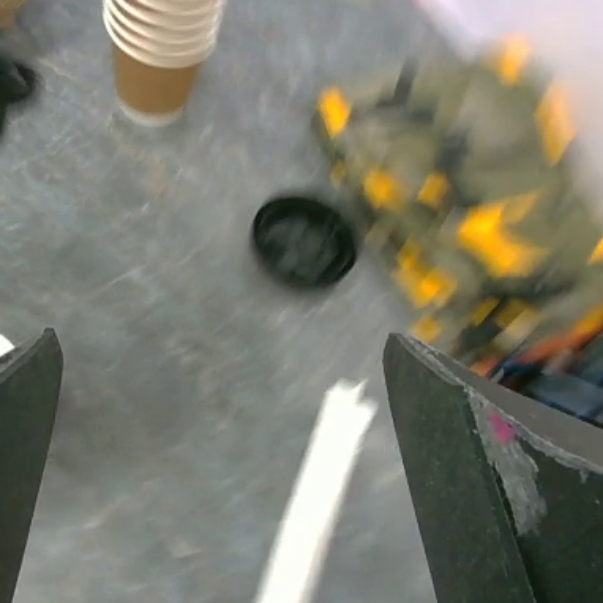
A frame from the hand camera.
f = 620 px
Operator: teleop check: sideways distance from claw to the round black plastic lid @ (303, 239)? Report lengths in centimeters. Reply in plain English.
Robot: The lateral offset of the round black plastic lid @ (303, 239) from the gripper fingertips is 6.8 cm right.
Operator: What distance along the pointing axis separates the jaws from the round black plastic lid @ (303, 239)? Report lengths in centimeters. Reply in plain English.
Robot: Along the tool axis, the round black plastic lid @ (303, 239) sits beyond the tool tip by 28.3 cm.
